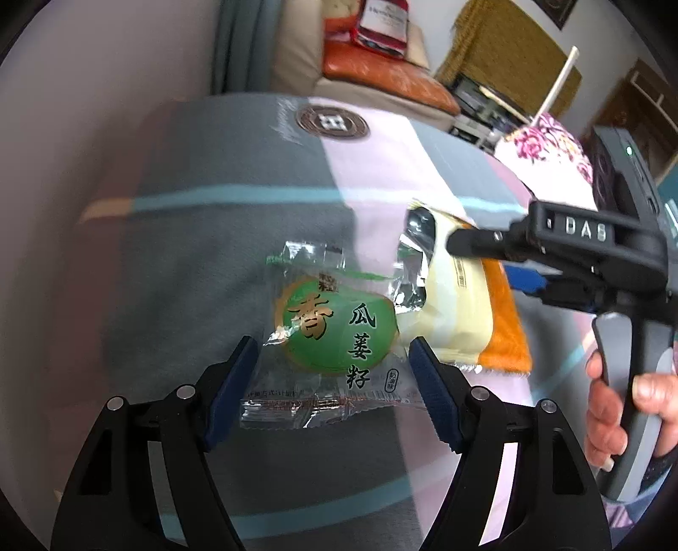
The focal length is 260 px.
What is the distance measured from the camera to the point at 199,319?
0.123 m

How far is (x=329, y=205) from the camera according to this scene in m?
0.186

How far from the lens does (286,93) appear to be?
0.754 meters

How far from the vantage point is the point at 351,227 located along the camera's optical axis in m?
0.181

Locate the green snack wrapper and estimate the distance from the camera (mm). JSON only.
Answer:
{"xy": [334, 334], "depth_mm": 97}

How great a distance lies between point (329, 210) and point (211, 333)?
0.380ft

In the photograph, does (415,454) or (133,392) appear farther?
(415,454)

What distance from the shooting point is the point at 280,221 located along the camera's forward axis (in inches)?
6.56

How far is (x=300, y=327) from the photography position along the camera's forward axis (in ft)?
0.313

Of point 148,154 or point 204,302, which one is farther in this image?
point 148,154

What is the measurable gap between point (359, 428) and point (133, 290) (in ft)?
0.482

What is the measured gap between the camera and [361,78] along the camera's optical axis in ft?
2.419

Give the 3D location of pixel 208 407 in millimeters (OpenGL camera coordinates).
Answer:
(-36, -39, -64)

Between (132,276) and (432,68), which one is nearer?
(132,276)

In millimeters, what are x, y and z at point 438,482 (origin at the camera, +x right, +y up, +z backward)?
(64, -123, -110)

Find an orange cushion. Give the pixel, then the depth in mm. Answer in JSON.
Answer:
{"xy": [381, 80], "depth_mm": 753}

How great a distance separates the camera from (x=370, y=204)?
0.652ft

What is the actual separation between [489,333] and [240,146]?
0.231 m
